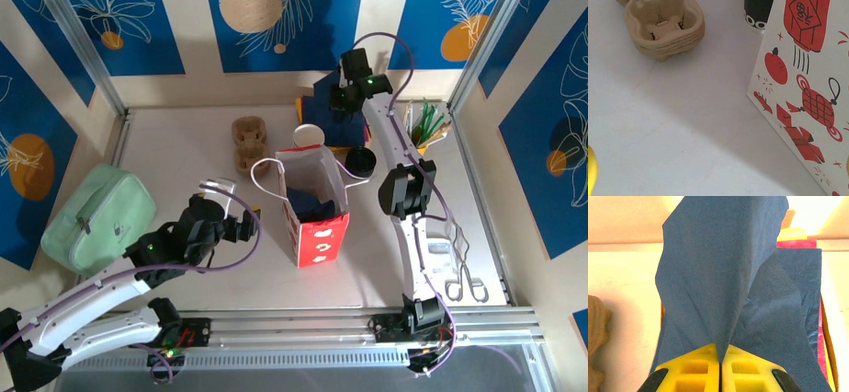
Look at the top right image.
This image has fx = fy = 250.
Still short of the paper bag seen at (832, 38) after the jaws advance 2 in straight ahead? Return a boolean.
true
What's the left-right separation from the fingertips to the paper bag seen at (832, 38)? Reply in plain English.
For the fingers to line up with the paper bag seen at (832, 38), the hand should shift 8 cm right.
